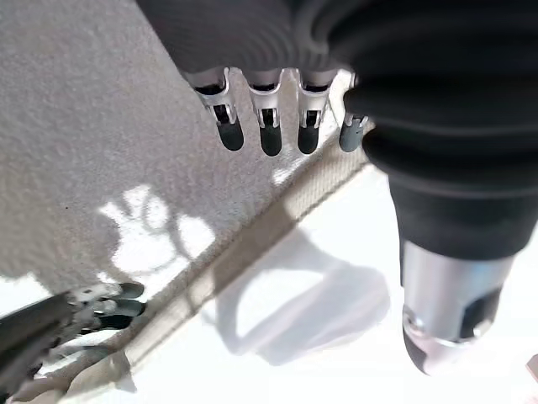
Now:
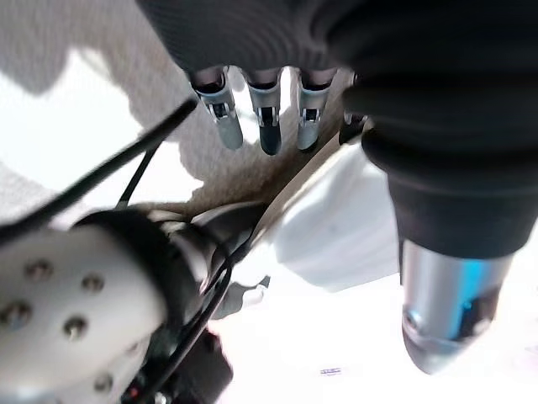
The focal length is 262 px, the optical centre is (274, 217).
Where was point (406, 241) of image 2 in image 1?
on the gripper
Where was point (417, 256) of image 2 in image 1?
on the gripper
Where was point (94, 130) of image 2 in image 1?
[16, 285]
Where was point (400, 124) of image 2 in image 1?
on the gripper
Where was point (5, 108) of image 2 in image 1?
out of view
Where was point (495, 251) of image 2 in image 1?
on the gripper
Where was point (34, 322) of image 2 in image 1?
out of view
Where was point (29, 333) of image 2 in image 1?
out of view
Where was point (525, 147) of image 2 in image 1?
on the gripper
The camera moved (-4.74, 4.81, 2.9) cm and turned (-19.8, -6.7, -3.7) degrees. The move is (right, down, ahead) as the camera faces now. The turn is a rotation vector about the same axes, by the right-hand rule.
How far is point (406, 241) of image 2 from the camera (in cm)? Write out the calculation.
Same point in image 1: it moves with the camera, so can't triangulate
Depth by eye ≈ 7.9 cm
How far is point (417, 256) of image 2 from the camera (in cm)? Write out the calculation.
Same point in image 1: it moves with the camera, so can't triangulate
Depth by eye ≈ 7.7 cm
